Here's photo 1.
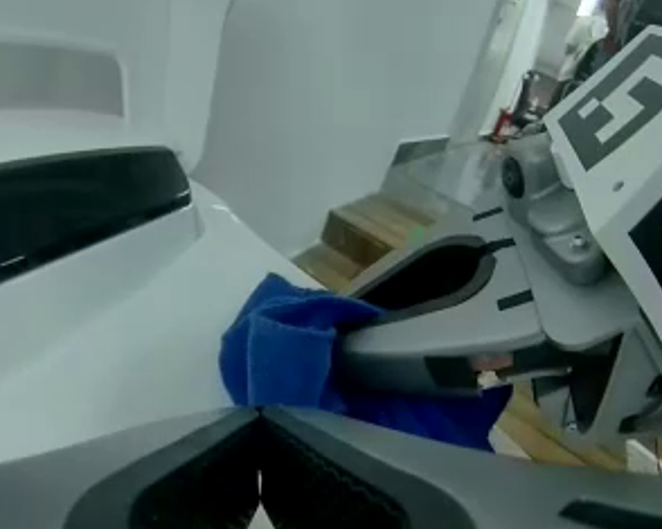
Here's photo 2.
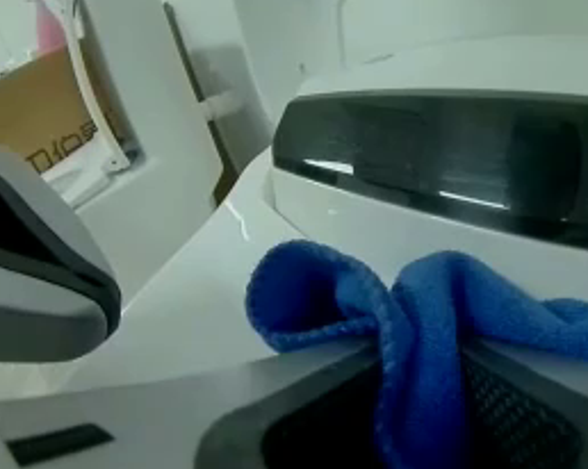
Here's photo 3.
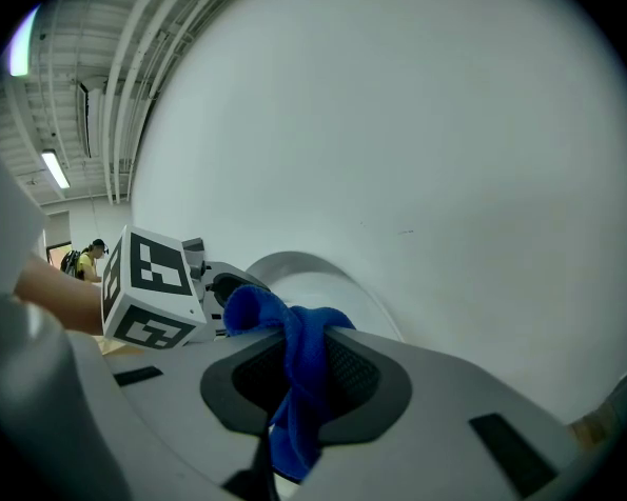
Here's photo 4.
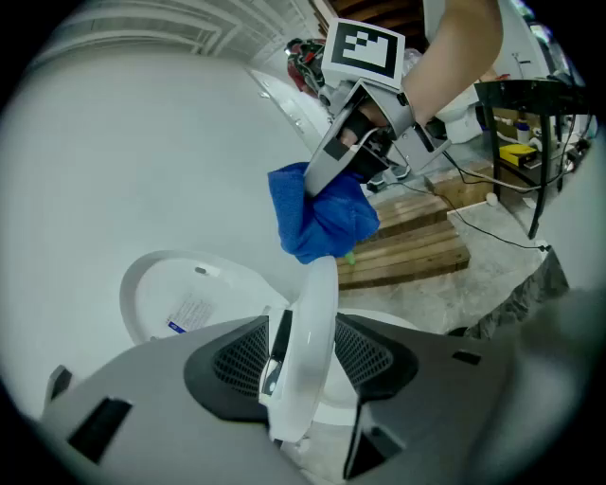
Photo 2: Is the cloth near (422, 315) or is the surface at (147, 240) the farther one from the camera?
The surface at (147, 240).

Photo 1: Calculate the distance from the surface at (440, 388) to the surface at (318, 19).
0.613 m.

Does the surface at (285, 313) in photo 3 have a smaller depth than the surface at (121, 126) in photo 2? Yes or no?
Yes.

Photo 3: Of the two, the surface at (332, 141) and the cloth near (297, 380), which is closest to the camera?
The cloth near (297, 380).

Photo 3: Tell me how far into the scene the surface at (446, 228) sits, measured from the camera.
0.194 m.

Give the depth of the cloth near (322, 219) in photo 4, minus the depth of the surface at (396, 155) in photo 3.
-0.036 m.

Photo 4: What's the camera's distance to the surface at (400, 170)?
1.022 m.

